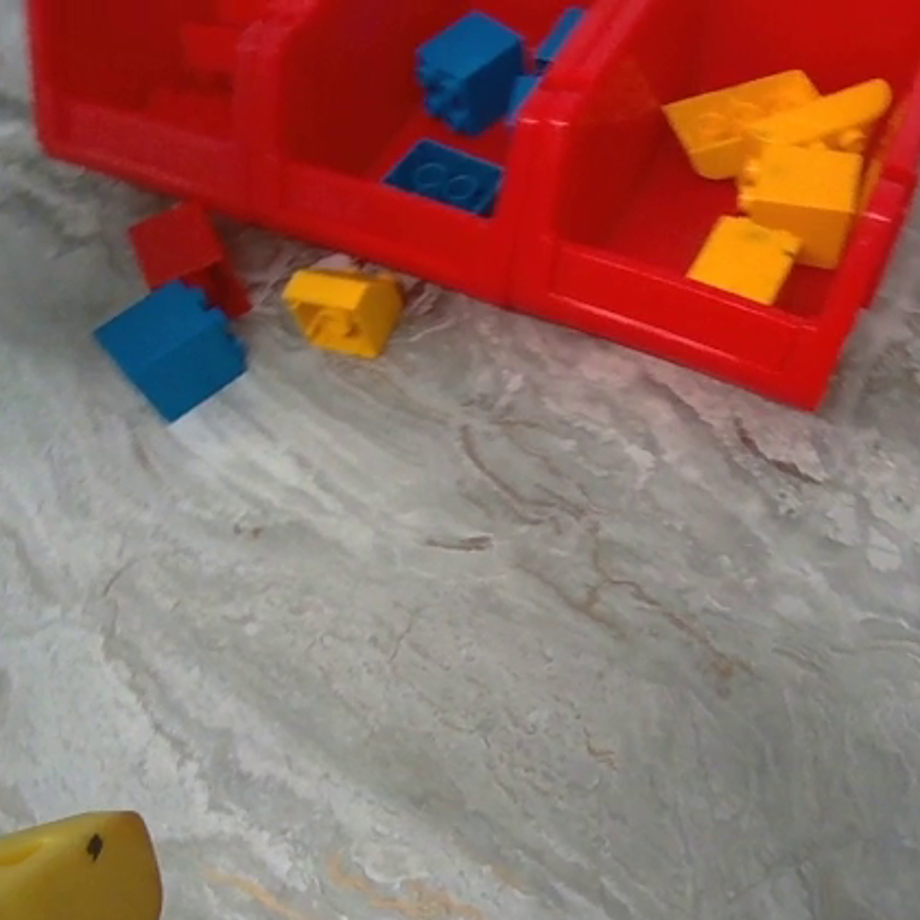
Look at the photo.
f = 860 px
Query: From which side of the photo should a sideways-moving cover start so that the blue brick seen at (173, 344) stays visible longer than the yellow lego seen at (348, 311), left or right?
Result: right
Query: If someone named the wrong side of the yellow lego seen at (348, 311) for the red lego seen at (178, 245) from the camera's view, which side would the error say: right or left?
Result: right
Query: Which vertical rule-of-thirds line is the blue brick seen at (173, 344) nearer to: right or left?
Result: left
